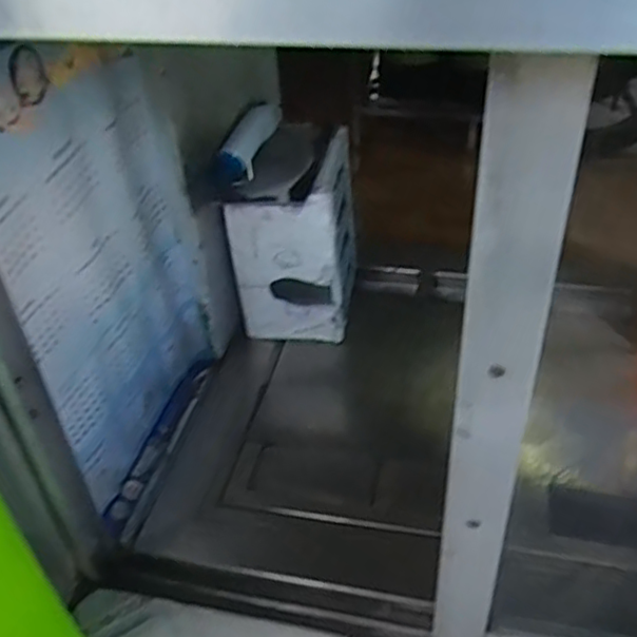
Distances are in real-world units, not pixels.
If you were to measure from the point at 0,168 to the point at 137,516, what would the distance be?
447 mm

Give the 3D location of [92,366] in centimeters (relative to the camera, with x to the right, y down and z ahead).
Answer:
(-24.8, 5.3, 74.4)

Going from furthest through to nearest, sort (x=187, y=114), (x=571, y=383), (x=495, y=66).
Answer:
(x=571, y=383) > (x=187, y=114) > (x=495, y=66)

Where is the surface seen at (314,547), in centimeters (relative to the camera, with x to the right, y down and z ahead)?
(-0.5, 28.9, 85.5)

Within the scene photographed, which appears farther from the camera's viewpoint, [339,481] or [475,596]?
[339,481]

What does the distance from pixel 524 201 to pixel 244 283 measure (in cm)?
69.5

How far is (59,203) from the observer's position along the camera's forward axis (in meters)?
0.657

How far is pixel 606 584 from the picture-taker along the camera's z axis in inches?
28.43

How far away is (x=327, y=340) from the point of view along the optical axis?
3.453ft

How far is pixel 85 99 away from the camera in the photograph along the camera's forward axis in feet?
2.249

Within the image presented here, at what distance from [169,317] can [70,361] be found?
0.721 feet

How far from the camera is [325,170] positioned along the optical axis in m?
0.960

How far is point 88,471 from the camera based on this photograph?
76.9 centimetres

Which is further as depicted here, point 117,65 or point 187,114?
point 187,114

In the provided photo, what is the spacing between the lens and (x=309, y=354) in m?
1.068

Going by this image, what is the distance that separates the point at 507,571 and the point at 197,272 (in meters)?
0.541

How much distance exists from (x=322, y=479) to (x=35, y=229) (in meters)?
0.454

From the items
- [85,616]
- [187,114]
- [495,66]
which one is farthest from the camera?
[187,114]

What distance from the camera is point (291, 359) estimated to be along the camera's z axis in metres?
1.050

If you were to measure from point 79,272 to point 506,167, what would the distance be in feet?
1.623

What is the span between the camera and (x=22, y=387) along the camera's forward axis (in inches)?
23.69

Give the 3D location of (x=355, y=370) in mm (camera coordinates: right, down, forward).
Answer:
(59, 83, 1075)

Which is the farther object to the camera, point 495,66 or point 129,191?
point 129,191
